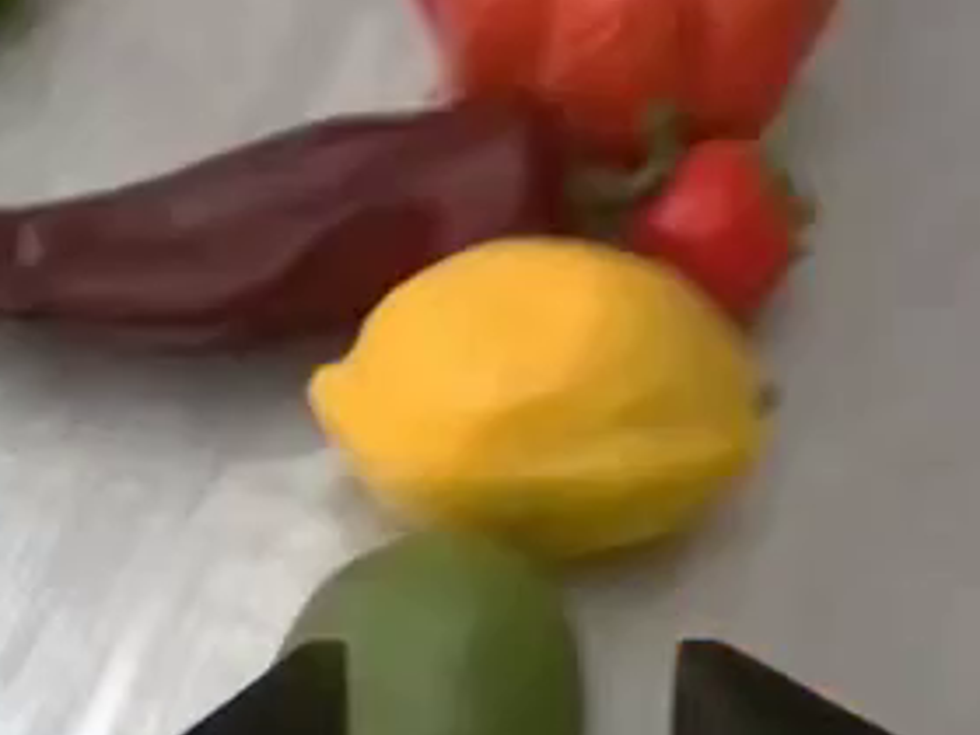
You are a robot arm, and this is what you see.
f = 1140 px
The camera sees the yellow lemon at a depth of 16.7 centimetres.
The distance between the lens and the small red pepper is 19.5 centimetres.
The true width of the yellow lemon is 5.7 centimetres.
